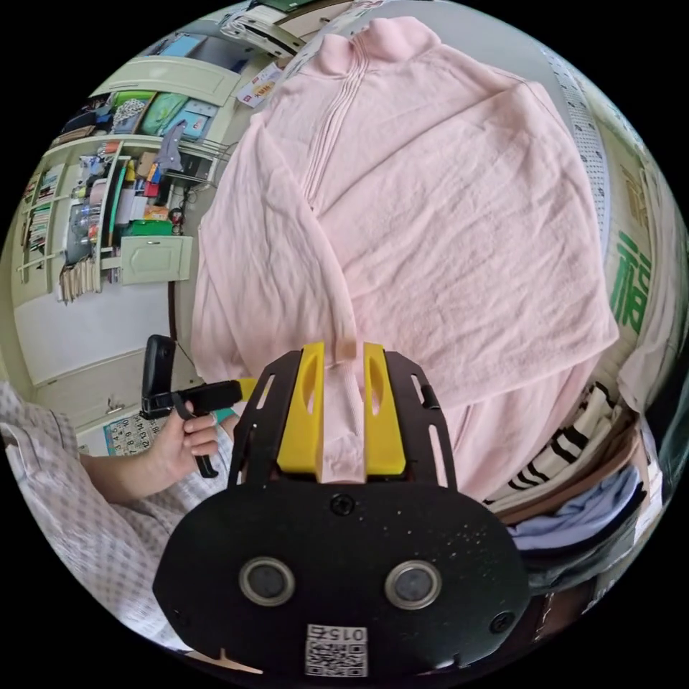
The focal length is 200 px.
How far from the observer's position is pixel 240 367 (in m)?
0.272

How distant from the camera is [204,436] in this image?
0.192 m

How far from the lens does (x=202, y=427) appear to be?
19.2 centimetres

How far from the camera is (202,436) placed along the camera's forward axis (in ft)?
0.627

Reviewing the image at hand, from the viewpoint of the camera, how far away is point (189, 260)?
1.289 meters

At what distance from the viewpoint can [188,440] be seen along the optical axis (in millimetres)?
185
